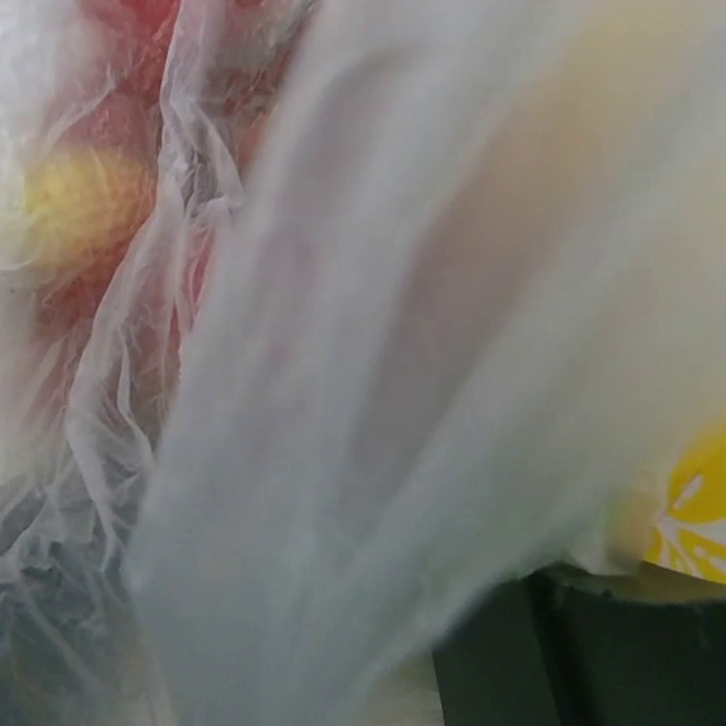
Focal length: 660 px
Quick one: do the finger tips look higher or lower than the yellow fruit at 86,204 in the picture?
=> The finger tips are lower in the picture.
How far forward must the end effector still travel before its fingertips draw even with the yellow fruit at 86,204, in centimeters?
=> It's 5.2 centimeters.
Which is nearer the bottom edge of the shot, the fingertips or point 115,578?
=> Point 115,578 is closer to the bottom edge than the fingertips.
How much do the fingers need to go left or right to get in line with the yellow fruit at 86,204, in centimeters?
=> My estimate is 4.8 centimeters left.
